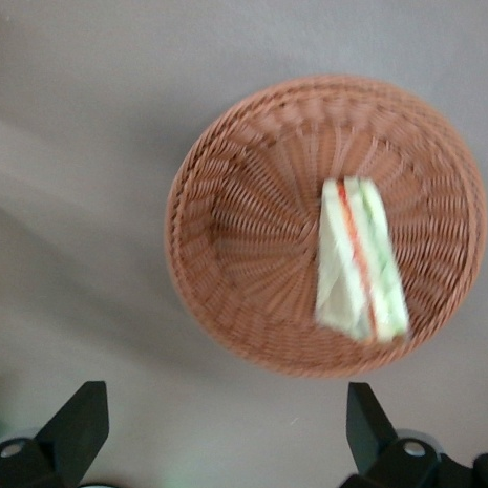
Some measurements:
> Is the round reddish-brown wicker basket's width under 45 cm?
yes
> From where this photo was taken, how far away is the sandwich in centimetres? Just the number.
34.2
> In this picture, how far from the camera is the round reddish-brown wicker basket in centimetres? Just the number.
42.1
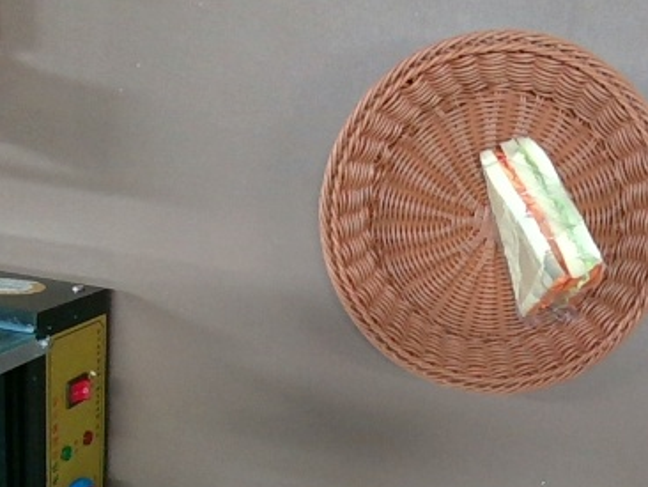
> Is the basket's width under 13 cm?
no
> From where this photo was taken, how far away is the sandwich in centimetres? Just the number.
51.7
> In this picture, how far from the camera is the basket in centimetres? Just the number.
61.6
